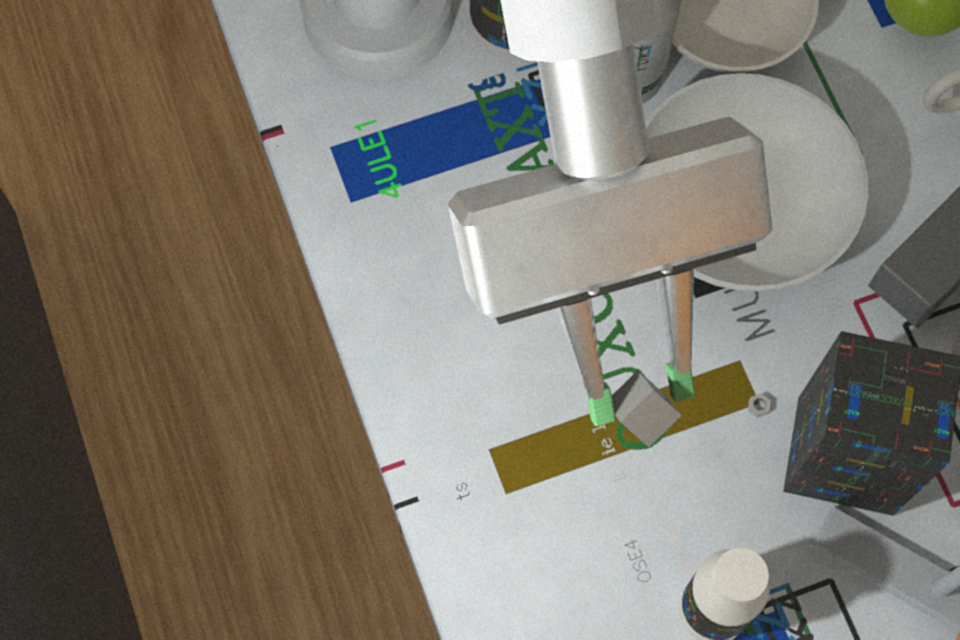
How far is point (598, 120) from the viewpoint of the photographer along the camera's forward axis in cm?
66.1

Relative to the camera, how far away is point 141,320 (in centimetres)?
174.2

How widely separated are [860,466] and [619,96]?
14.72 inches

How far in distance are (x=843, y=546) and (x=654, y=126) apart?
302mm

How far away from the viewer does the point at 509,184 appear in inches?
27.17

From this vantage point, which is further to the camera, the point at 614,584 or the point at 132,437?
the point at 132,437

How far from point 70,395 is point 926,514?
0.995 metres

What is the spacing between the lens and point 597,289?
2.297 feet

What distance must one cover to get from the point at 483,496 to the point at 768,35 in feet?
1.276

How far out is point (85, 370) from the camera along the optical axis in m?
1.721

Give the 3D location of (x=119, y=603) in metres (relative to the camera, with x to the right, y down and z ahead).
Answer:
(-0.345, 0.272, 1.547)

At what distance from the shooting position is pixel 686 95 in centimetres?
108.6

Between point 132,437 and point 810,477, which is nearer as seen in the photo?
point 810,477

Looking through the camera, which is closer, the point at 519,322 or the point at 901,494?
the point at 901,494

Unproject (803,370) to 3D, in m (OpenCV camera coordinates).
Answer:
(0.212, 0.033, 1.056)

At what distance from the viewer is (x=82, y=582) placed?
1371 mm

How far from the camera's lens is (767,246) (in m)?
1.082
